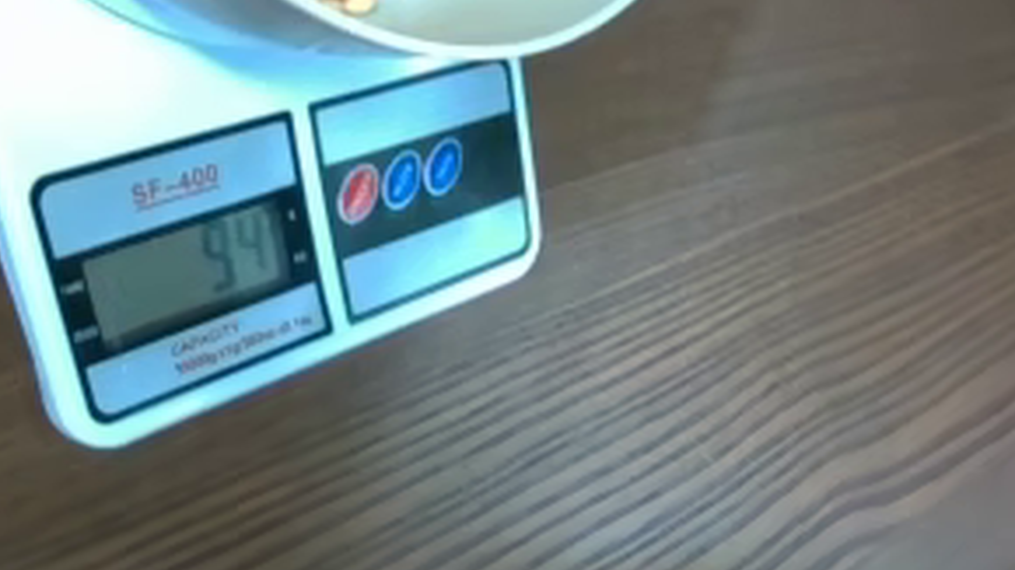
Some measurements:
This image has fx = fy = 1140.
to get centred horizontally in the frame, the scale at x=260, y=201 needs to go right.
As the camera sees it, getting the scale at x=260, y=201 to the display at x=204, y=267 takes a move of 1.2 cm to the left, 1.6 cm down and 0.6 cm back.
